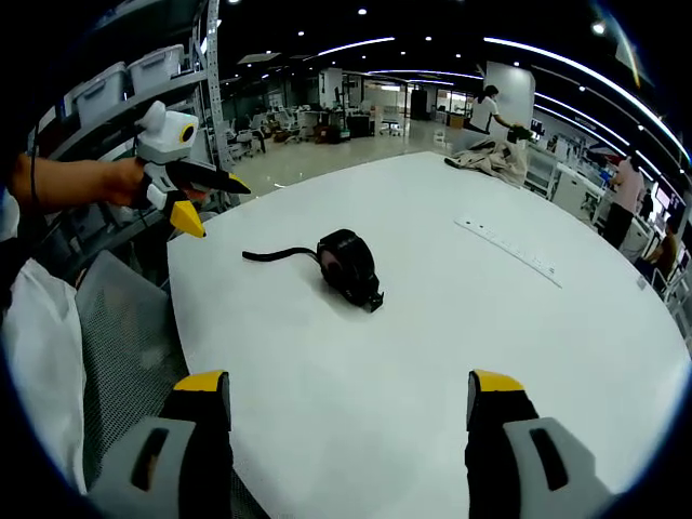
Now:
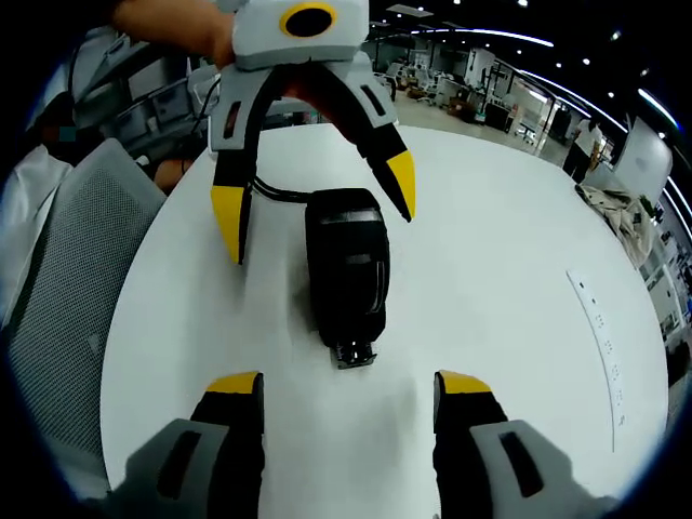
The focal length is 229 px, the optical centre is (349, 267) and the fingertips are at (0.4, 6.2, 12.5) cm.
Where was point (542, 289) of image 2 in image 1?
[442, 239]
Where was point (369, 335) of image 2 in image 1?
[375, 289]
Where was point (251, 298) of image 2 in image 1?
[294, 313]
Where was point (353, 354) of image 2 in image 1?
[373, 301]
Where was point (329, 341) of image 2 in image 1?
[359, 304]
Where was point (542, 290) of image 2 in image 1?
[442, 239]
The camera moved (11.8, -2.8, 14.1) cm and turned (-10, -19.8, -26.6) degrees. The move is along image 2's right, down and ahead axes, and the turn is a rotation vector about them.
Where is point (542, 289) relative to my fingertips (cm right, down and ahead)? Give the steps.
Same point in image 1: (442, 239)
Lens distortion: too large to triangulate
Depth by eye ≈ 19.6 cm
Right of the camera ≈ 22.4 cm
Down from the camera ≈ 2.5 cm
From the fingertips = (right, down, depth) - fingertips = (22.4, 2.5, 19.6) - (0.4, 6.2, 12.5) = (22.0, -3.7, 7.1) cm
If I closed now, would that point be between the fingertips? no
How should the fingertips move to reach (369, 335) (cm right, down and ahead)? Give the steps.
Same point in image 1: (375, 289)
Lens distortion: small
With the camera's turn undone = (375, 289) rotated by (10, 19.8, 26.6) degrees = (454, 280)
Disparity in x = 454 - 369 = 85 px
Pixels from centre = 454 - 349 = 105 px
Depth = (focal length * move right - pixels from centre * move ahead) / disparity = (229 * 11.8 - 105 * 14.1) / 85 = (2702.2 - 1480.5) / 85 = 1221.7 / 85 = 14.4 cm
Right of the camera = (x - centre x) * depth / focal length = (369 - 349) * 14.4 / 229 = 1.3 cm
Down from the camera = (y - centre y) * depth / focal length = (335 - 267) * 14.4 / 229 = 4.3 cm
From the fingertips = (right, down, depth) - fingertips = (1.3, 4.3, 14.4) - (0.4, 6.2, 12.5) = (0.9, -1.9, 1.9) cm
If I closed now, would that point be between the fingertips? no
